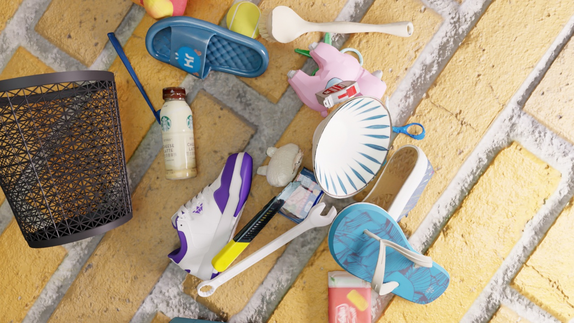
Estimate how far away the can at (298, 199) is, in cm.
73.1
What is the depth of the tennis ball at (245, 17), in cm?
71.6
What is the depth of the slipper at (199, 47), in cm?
70.3
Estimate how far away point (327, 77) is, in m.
0.67
